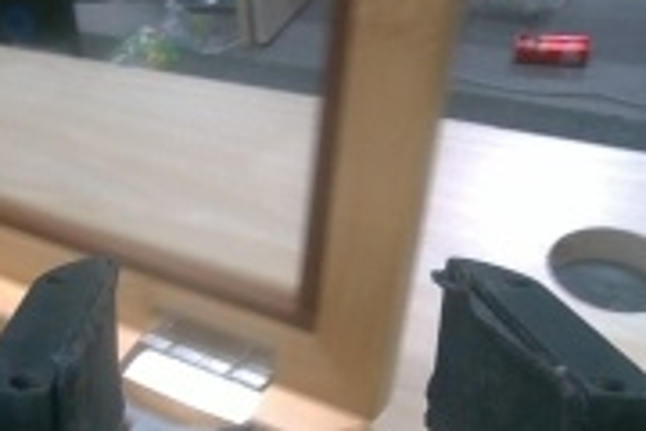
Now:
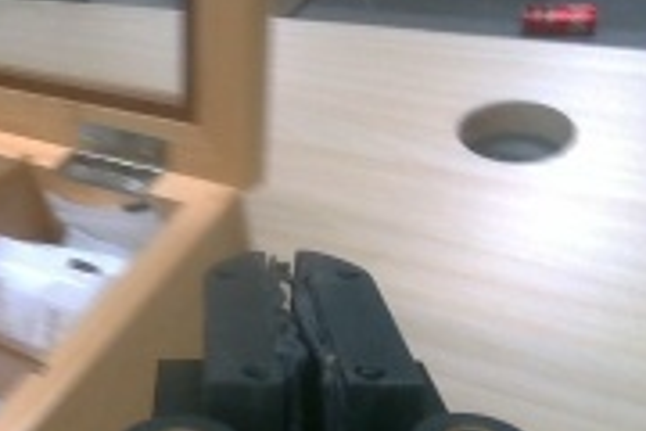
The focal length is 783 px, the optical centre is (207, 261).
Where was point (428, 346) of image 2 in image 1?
out of view
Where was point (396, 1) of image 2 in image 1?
hidden
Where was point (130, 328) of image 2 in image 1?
out of view
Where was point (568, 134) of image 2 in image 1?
out of view
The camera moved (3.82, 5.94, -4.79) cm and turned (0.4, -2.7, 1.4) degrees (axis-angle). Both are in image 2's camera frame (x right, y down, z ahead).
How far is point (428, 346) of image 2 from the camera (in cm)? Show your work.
Same point in image 1: out of view, so can't triangulate
Depth by eye ≈ 26.9 cm
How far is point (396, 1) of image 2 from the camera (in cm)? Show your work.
Same point in image 1: hidden, so can't triangulate
Depth by eye ≈ 175.4 cm
